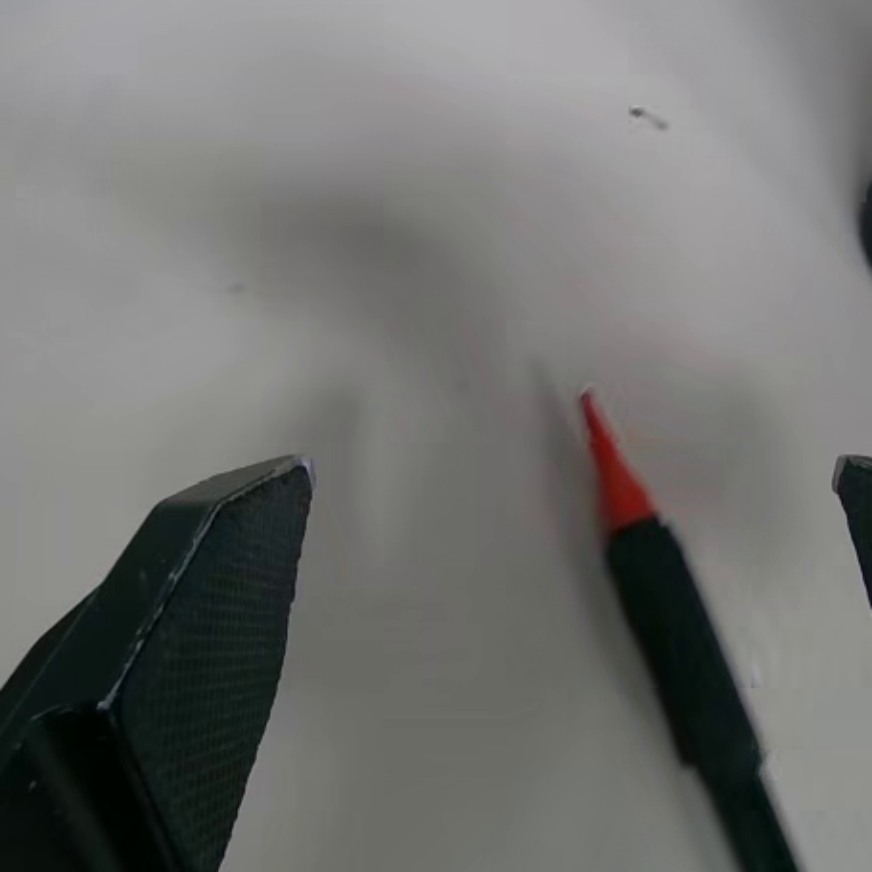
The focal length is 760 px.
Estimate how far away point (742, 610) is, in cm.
14.1
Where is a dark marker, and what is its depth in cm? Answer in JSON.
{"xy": [669, 623], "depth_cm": 13.4}
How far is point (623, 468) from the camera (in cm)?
14.4
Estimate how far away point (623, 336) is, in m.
0.16
